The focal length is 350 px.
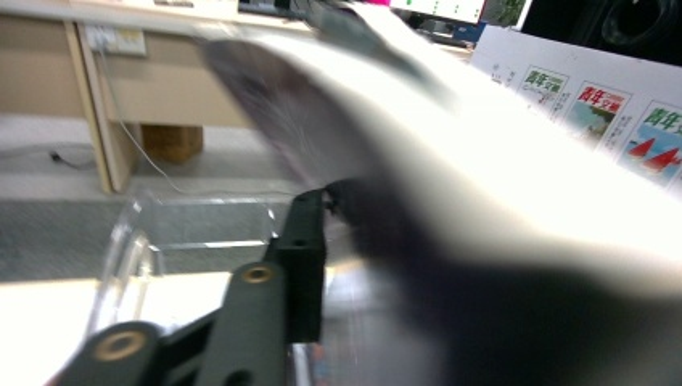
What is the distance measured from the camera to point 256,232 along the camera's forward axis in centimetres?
25.4

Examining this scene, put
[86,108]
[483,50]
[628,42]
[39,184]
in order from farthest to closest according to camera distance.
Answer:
1. [39,184]
2. [86,108]
3. [628,42]
4. [483,50]

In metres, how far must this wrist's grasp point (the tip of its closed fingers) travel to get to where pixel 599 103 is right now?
0.137

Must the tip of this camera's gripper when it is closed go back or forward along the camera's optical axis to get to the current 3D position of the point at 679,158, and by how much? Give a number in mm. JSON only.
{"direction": "forward", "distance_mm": 26}

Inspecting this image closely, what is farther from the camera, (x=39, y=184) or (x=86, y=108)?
(x=39, y=184)

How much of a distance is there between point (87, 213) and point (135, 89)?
514 millimetres

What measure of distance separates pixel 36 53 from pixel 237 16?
66.5 centimetres

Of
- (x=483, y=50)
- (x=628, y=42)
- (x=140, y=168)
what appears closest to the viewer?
(x=483, y=50)

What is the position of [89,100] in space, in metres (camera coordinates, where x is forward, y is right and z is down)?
(1.248, -0.906, -0.335)

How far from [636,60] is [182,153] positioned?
5.996 ft

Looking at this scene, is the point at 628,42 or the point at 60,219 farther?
the point at 60,219

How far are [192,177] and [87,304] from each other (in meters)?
1.454

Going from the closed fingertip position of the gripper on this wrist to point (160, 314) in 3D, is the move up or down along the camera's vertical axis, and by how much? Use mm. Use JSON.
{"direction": "down", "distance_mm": 98}

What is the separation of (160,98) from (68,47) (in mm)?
303

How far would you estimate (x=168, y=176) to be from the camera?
1641 millimetres

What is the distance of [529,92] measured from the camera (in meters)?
0.199

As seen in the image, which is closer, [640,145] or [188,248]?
[640,145]

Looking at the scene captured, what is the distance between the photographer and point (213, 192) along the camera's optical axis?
158.9 cm

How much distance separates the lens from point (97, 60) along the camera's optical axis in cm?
119.1

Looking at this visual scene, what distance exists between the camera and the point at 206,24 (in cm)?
118.5

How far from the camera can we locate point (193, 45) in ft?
4.019

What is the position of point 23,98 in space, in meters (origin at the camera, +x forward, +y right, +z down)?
(1.210, -1.107, -0.330)

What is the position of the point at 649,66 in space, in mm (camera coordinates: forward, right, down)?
(150, 133, -55)

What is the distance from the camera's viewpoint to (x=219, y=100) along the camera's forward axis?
1.354 metres

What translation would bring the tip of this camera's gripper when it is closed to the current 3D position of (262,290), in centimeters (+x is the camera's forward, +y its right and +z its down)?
(-4.8, -2.4, 1.1)

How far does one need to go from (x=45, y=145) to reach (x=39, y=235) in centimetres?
71.7

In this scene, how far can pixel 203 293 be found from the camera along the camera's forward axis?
1.083 feet
